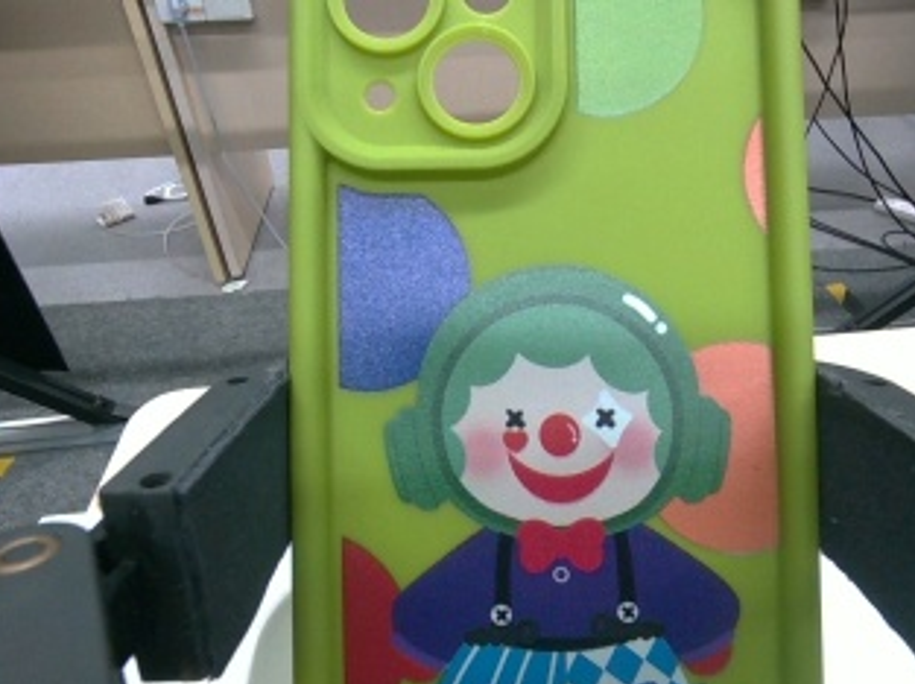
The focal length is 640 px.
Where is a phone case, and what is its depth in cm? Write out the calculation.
Location: (551, 346)
Opposite edges: (290, 350), (808, 350)
Apparent size = 808 - 290 = 518 px
Physical size ≈ 6.6 cm
Depth = focal length × physical size / apparent size = 640 × 6.6 / 518 = 8.2 cm
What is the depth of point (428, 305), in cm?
8.2
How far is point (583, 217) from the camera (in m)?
0.083
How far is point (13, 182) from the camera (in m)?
2.081
